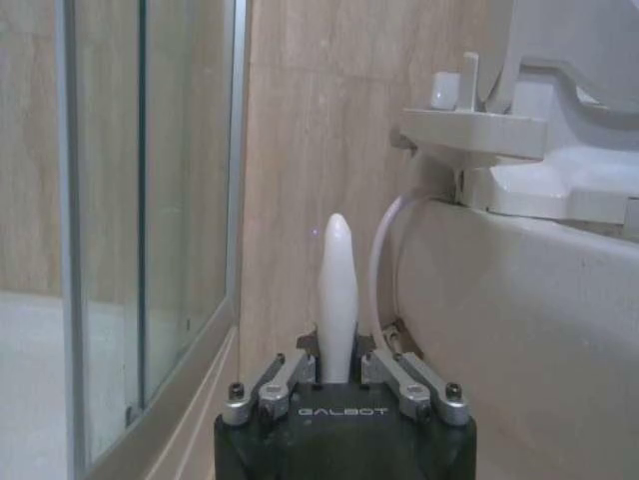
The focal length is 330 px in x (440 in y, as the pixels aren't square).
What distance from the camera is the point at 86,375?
13.37 inches

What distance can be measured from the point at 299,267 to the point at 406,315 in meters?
0.292

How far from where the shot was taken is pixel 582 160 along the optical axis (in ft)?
1.396

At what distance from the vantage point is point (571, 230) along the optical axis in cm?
30.7

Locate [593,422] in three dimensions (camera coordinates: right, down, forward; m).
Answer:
(0.219, 0.107, 0.258)

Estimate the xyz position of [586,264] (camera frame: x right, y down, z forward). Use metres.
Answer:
(0.219, 0.012, 0.265)

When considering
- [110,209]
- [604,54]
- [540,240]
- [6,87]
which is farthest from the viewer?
[6,87]

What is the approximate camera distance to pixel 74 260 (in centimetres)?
31.4

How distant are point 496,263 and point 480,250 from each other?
2.9cm

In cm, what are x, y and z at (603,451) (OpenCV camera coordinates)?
(22.1, 12.2, 25.2)

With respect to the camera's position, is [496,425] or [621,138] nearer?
[496,425]

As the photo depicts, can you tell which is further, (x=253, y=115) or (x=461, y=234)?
(x=253, y=115)

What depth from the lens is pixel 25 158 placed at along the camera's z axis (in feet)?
2.388

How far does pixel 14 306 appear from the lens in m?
0.704

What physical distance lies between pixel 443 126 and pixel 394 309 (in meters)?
0.320

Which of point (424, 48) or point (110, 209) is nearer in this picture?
point (110, 209)

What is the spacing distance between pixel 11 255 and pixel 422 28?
1.022 m

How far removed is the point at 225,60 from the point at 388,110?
0.365 m

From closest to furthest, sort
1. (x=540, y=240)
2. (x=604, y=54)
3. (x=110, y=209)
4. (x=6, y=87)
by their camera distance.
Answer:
(x=540, y=240) → (x=110, y=209) → (x=604, y=54) → (x=6, y=87)

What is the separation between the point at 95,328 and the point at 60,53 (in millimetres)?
205

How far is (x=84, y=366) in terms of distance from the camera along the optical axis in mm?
336

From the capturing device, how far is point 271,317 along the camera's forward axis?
769 millimetres

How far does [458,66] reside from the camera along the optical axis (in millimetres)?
732
